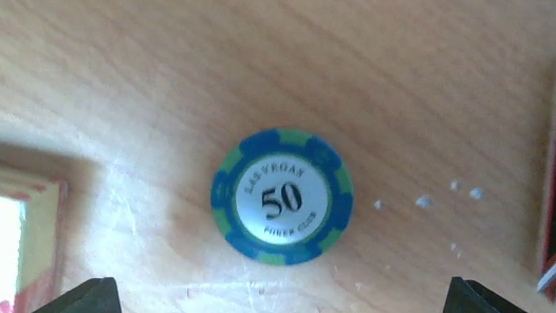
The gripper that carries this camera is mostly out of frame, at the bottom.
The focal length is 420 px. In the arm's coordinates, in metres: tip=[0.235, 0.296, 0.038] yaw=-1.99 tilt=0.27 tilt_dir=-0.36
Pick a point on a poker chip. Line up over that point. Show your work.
Poker chip: pixel (282, 192)
Where the gripper would land: (284, 257)
Error right in the picture ~ 0.000 m
Error up in the picture ~ 0.019 m
Picture right, in the arm's axes = (cos(yaw), sin(yaw)) = (cos(-1.99), sin(-1.99)) = (-0.407, -0.913)
Picture up, in the arm's axes = (-sin(yaw), cos(yaw)) = (0.913, -0.407)
Move = error right * picture right + error up * picture up = 0.000 * (-0.407, -0.913) + 0.019 * (0.913, -0.407) = (0.017, -0.008) m
New position = tip + move = (0.235, 0.296) + (0.017, -0.008) = (0.252, 0.288) m
Distance to move = sqrt(0.017**2 + (-0.008)**2) = 0.019 m
Lined up already (within 0.02 m)? 0.019 < 0.02, so yes
